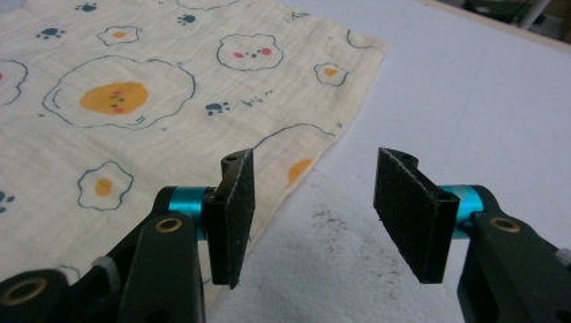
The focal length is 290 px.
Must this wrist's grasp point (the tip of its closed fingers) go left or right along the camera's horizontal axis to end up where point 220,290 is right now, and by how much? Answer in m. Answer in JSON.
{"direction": "left", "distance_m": 0.037}

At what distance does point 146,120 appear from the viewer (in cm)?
17.9

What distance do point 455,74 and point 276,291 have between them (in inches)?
8.67

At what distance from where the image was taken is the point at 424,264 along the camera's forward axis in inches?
2.91

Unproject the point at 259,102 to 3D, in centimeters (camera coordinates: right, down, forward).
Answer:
(-1.7, -3.9, 19.7)

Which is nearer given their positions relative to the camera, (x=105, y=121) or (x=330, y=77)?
(x=105, y=121)

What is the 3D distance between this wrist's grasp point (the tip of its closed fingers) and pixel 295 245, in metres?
0.043

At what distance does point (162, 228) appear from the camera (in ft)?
0.221

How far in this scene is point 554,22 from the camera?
67.11 inches

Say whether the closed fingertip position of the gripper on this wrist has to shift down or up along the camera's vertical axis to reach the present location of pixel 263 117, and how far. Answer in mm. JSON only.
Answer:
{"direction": "up", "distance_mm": 34}

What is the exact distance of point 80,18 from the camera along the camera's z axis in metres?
0.241

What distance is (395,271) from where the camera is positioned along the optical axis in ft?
0.444

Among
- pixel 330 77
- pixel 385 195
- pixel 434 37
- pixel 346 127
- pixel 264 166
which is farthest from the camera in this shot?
pixel 434 37

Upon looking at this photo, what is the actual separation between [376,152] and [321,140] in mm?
34

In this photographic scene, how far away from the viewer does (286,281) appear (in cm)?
12.9

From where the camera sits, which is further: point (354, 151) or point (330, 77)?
point (330, 77)

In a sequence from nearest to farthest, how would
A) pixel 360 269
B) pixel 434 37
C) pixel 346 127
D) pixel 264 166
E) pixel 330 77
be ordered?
pixel 360 269 → pixel 264 166 → pixel 346 127 → pixel 330 77 → pixel 434 37

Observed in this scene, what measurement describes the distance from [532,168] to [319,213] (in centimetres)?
14.2

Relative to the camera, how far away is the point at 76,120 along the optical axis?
17.4 cm

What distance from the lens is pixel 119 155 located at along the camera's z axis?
0.162m

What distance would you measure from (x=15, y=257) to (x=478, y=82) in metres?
0.310

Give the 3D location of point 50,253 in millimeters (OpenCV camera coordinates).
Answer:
(-103, 41, 127)

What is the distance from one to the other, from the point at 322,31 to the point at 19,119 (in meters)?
0.228

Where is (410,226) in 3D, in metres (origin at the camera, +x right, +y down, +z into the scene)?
(0.035, 0.018, 0.081)

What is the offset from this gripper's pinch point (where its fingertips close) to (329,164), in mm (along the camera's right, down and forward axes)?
(17, -4, 58)

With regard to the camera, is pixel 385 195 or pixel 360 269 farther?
pixel 360 269

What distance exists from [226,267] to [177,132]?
12.1 cm
